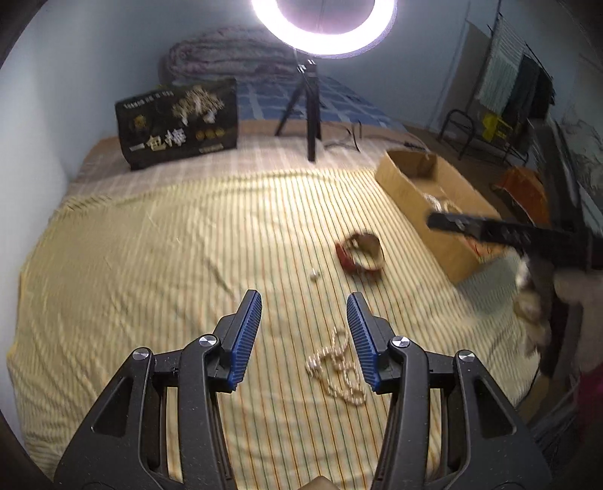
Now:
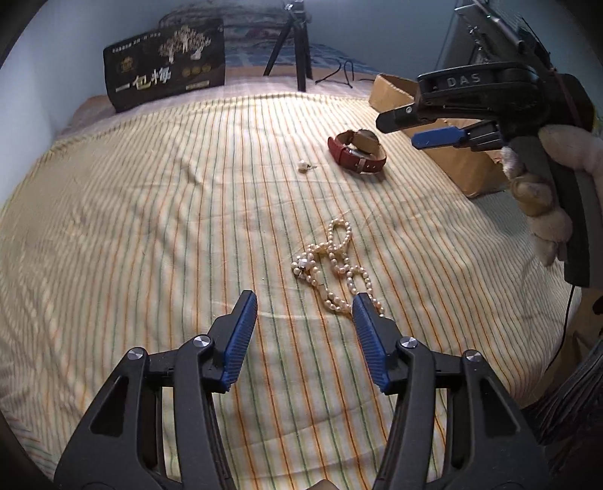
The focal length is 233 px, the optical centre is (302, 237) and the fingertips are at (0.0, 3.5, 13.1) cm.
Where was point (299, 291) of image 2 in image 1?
[310, 383]
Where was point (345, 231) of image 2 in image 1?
[345, 337]
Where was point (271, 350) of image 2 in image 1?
[292, 421]
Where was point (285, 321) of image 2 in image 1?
[301, 403]
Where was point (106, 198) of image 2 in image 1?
[144, 292]
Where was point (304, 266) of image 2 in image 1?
[314, 367]
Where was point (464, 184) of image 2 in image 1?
[451, 271]
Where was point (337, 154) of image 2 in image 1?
[343, 260]
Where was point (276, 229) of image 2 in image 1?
[293, 336]
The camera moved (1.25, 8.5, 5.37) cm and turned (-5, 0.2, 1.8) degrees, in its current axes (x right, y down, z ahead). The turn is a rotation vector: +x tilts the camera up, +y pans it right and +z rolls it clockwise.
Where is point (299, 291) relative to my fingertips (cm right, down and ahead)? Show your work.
Match in image 1: (310, 383)
Lens distortion: too large to triangulate
Estimated depth ~ 14.4 cm
Right of the camera = (x - centre x) * depth / focal length = (299 - 302) * 14.4 / 233 = -0.2 cm
Down from the camera = (y - centre y) * depth / focal length = (291 - 237) * 14.4 / 233 = 3.3 cm
From the fingertips = (right, down, depth) - fingertips = (-0.2, 3.3, 14.4) - (0.0, 3.5, 13.1) = (-0.2, -0.2, 1.3) cm
Between the fingers? maybe
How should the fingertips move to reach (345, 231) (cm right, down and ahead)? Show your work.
Match in image 1: (345, 337)
Lens distortion: too large to triangulate
Estimated depth ~ 17.5 cm
Right of the camera = (x - centre x) * depth / focal length = (345 - 302) * 17.5 / 233 = 3.2 cm
Down from the camera = (y - centre y) * depth / focal length = (231 - 237) * 17.5 / 233 = -0.5 cm
From the fingertips = (right, down, depth) - fingertips = (3.2, -0.5, 17.5) - (0.0, 3.5, 13.1) = (3.2, -4.0, 4.4) cm
Between the fingers? no
